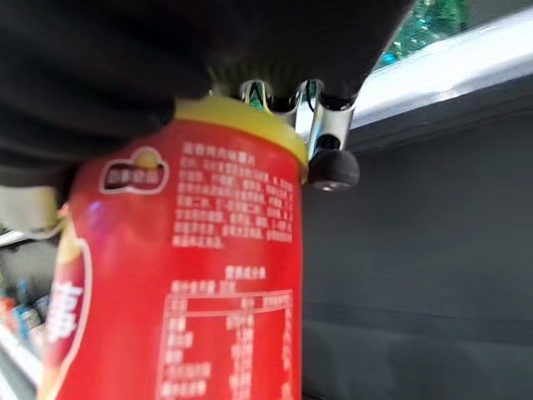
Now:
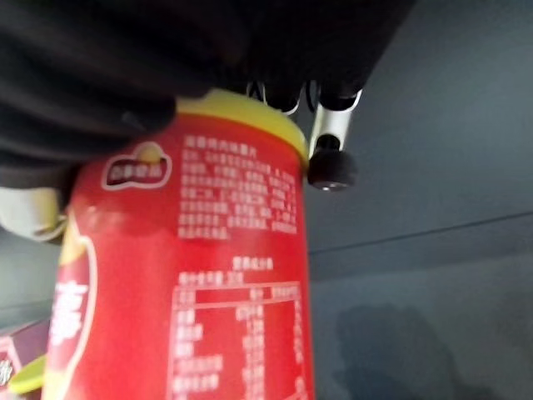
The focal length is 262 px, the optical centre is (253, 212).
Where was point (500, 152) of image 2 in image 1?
[452, 271]
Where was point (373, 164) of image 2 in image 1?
[373, 255]
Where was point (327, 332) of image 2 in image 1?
[333, 352]
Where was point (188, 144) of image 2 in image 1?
moved
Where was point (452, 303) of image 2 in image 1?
[412, 353]
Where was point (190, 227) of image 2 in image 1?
moved
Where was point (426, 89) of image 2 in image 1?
[412, 218]
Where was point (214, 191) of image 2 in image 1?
moved
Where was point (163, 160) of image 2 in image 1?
moved
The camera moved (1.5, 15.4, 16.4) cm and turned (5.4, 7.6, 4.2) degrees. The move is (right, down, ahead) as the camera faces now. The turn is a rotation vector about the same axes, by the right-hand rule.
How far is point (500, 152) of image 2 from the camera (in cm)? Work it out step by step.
In image 1: (452, 271)
Lens distortion: small
With the camera's turn undone = (452, 271) rotated by (-5.4, -7.6, -4.2) degrees = (410, 279)
Shift in y = 279 - 152 = 127 px
Pixels from centre = 279 - 212 = 67 px
Depth = (focal length * move down - pixels from centre * move ahead) / shift = (262 * 15.4 - 67 * 16.4) / 127 = (4034.8 - 1098.8) / 127 = 2936 / 127 = 23.1 cm
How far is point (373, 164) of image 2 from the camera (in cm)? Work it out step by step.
In image 1: (373, 255)
Lens distortion: small
With the camera's turn undone = (373, 255) rotated by (-5.4, -7.6, -4.2) degrees = (338, 271)
Shift in y = 271 - 164 = 107 px
Pixels from centre = 271 - 212 = 59 px
Depth = (focal length * move down - pixels from centre * move ahead) / shift = (262 * 15.4 - 59 * 16.4) / 107 = (4034.8 - 967.6) / 107 = 3067.2 / 107 = 28.7 cm
